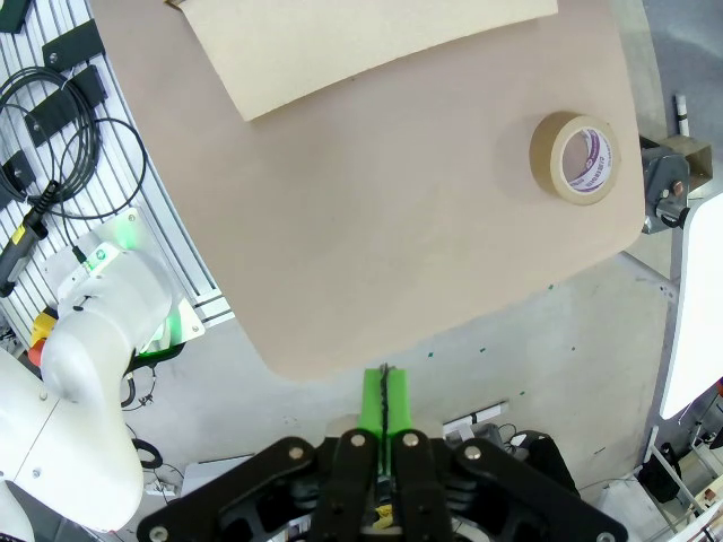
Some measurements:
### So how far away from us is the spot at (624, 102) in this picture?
Approximately 42.5 centimeters

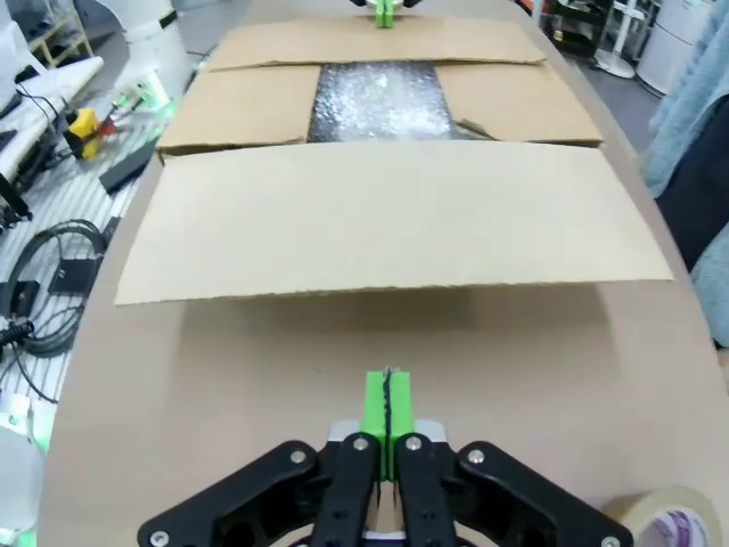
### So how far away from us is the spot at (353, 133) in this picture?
Approximately 29.5 centimeters

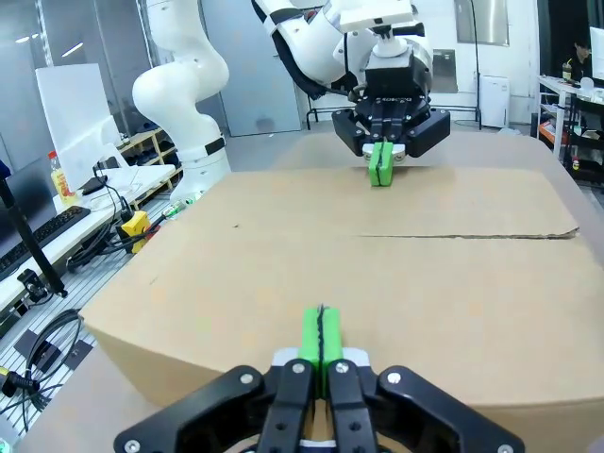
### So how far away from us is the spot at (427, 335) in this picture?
Approximately 15.5 centimeters

